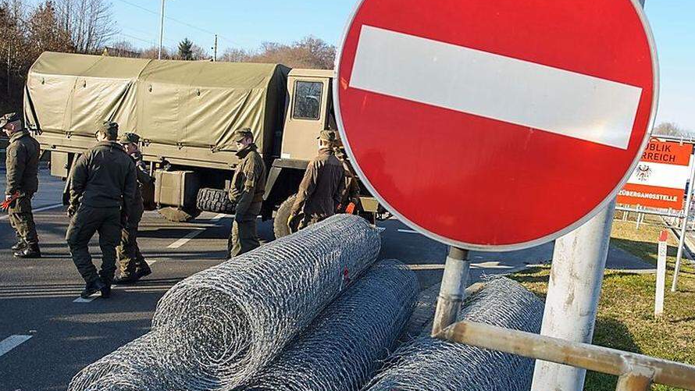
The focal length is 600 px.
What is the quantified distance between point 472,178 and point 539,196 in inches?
6.1

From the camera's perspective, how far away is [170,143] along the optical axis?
1150 centimetres

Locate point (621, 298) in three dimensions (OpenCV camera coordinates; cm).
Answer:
(422, 159, 901)

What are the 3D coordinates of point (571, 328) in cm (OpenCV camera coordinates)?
(79, 47, 206)

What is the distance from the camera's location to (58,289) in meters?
7.58

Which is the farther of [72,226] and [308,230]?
[72,226]

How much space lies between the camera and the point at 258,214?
9377mm

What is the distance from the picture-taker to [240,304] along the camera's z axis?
378 centimetres

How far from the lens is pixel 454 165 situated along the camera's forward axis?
4.51ft

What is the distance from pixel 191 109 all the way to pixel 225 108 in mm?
739

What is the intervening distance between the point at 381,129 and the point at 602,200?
53 cm

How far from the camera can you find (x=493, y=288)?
5701 mm

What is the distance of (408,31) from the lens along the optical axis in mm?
1374

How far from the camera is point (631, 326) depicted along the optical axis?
7438 millimetres

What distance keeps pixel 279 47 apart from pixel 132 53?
22.1 meters

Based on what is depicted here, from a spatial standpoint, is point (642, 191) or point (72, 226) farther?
point (642, 191)

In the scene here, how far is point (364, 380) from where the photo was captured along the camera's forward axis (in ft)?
13.5

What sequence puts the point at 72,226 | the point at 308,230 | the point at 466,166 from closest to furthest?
the point at 466,166 < the point at 308,230 < the point at 72,226

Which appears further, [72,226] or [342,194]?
[342,194]

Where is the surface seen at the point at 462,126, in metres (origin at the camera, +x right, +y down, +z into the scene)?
(0.26, -0.16, 1.36)

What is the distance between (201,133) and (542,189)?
34.5ft

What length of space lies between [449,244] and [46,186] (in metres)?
20.3

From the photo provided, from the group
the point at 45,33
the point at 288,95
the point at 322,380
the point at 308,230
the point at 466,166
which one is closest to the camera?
the point at 466,166
